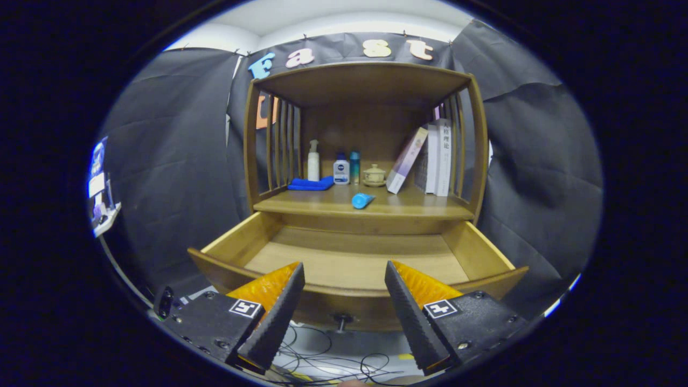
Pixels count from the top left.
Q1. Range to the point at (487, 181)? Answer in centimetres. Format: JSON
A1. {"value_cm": 75.0}

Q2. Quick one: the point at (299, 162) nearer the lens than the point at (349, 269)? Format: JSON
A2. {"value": false}

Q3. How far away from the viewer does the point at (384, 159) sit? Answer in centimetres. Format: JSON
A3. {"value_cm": 65.2}

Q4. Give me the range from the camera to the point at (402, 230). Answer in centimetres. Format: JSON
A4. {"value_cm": 46.9}

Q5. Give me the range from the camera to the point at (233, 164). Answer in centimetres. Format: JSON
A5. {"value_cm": 101.7}

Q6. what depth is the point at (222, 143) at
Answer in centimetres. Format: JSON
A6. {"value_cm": 91.2}

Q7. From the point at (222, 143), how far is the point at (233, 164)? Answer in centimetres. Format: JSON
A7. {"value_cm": 19.8}

